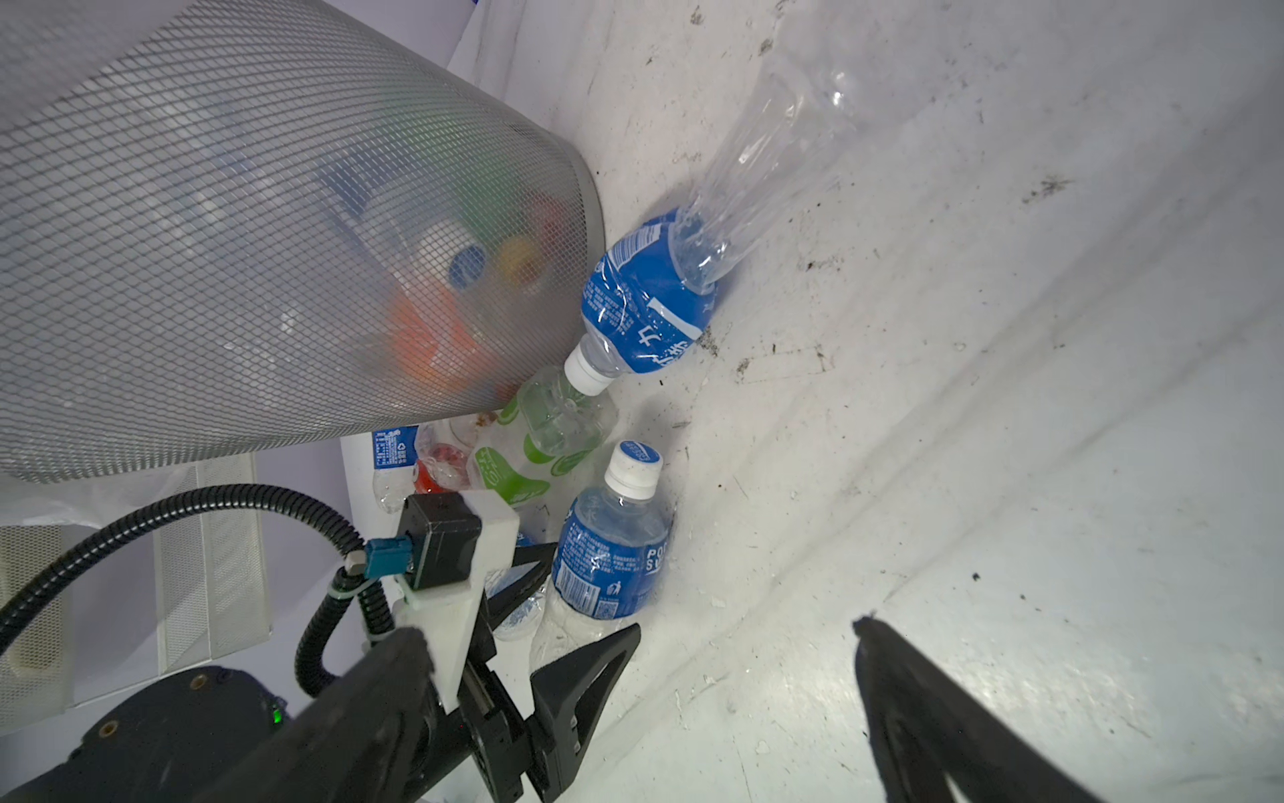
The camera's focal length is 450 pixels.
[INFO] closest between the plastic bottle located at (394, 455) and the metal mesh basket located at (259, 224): the metal mesh basket
